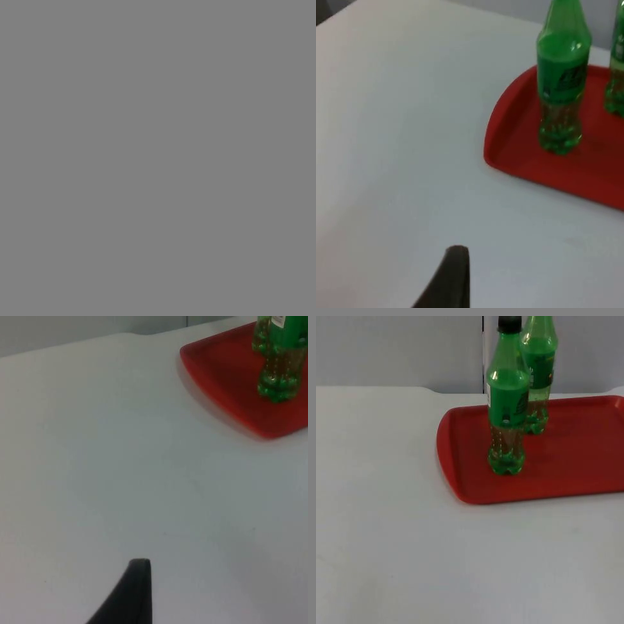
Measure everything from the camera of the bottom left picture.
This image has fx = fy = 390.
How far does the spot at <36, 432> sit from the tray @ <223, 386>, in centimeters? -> 29.5 cm
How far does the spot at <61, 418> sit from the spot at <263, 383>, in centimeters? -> 30.8 cm
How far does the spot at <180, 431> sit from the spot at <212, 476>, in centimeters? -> 9.4 cm
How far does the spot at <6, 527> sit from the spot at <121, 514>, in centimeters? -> 13.6 cm
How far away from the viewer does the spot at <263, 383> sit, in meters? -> 0.590 m
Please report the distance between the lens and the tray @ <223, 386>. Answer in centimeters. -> 62.6 cm
